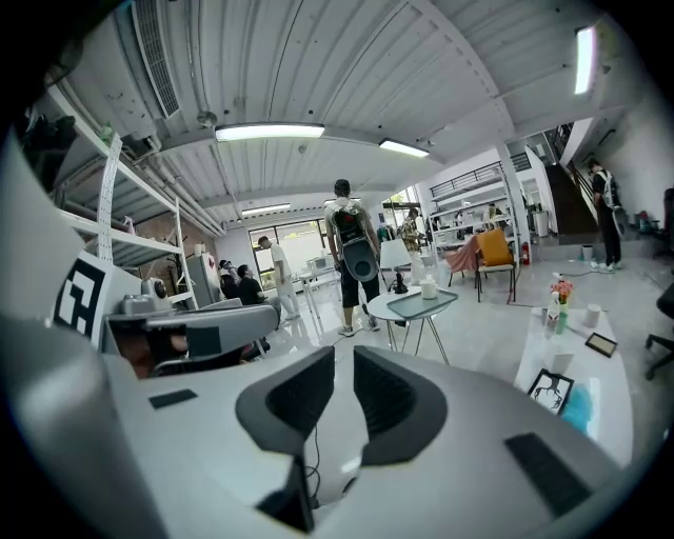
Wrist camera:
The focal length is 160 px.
pixel of the cup - (429, 288)
the spot at pixel (344, 185) distance to camera - 1.60 metres
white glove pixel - White glove not found
